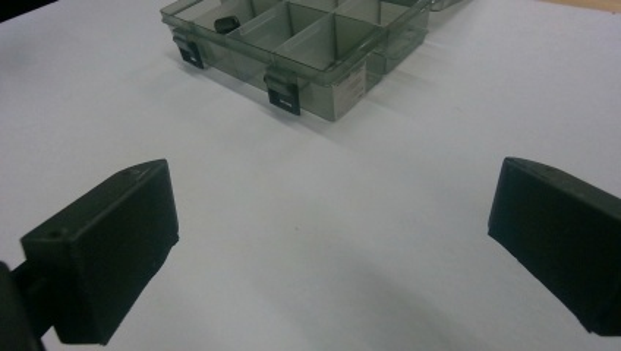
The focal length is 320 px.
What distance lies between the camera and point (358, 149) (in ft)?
0.652

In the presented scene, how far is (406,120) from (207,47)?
0.171 meters

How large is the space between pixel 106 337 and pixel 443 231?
0.464 feet

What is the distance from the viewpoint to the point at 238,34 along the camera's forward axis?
0.778 ft

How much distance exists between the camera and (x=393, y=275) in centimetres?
14.6

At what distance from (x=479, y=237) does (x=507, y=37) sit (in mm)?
193

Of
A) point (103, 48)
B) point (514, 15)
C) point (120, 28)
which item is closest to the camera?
point (514, 15)

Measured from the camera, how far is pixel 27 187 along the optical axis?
21.9 cm

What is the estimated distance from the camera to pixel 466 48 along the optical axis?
0.253 meters

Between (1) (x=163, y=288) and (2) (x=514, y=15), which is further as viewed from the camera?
(2) (x=514, y=15)

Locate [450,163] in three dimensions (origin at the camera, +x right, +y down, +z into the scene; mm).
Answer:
(80, -7, 182)

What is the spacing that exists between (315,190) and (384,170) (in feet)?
0.137

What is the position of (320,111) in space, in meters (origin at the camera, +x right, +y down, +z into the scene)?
(0.007, -0.043, 0.217)

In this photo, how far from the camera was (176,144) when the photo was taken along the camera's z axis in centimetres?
22.7

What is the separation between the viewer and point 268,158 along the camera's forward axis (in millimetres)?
205

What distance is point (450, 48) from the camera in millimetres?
256

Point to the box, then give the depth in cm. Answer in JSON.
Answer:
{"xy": [308, 37], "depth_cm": 22.6}

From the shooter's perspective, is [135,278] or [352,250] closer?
[135,278]
